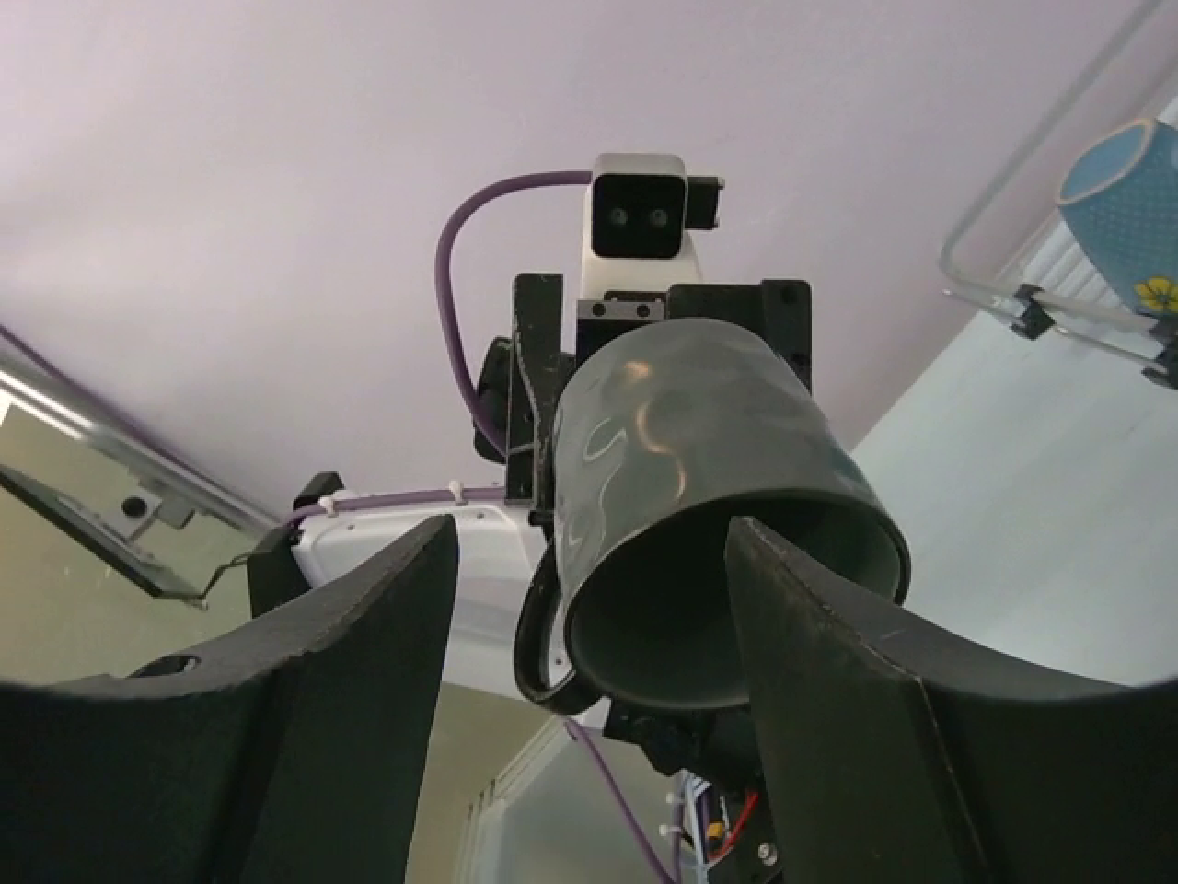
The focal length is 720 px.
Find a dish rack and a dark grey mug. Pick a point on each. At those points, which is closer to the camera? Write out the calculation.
Dish rack: at (1044, 293), depth ≈ 49.2 cm
Dark grey mug: at (689, 428), depth ≈ 17.5 cm
Compare the depths: 17.5 < 49.2
Answer: dark grey mug
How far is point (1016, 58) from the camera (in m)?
0.632
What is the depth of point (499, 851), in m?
0.877
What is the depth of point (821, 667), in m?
0.088
